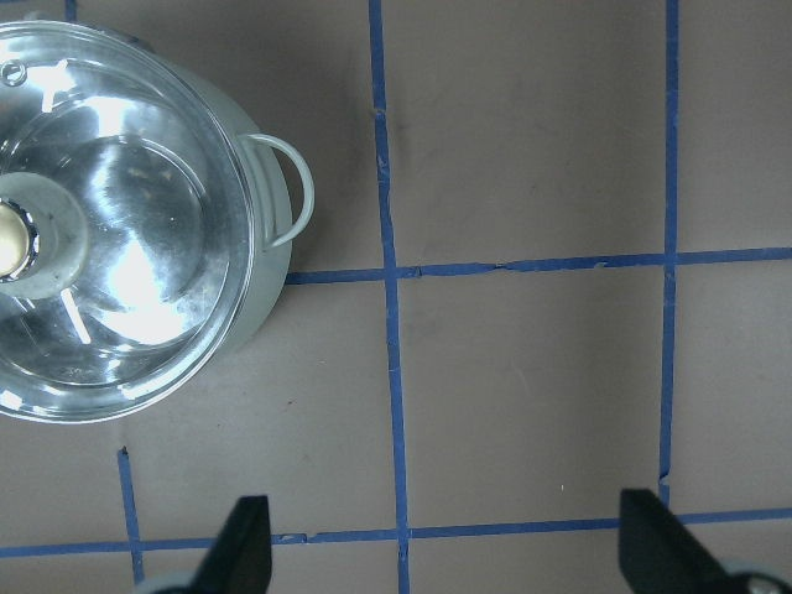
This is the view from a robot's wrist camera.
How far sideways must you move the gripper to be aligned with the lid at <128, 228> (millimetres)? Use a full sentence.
Measured sideways from the fingers, the position of the lid at <128, 228> is 216 mm left.
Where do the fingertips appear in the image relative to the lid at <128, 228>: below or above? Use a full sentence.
The fingertips appear below the lid at <128, 228> in the image.
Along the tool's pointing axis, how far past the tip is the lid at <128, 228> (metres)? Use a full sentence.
In the gripper's forward direction, the gap from the tips to the lid at <128, 228> measures 0.282 m.
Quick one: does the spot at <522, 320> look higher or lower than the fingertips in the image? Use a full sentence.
The spot at <522, 320> is higher in the image.
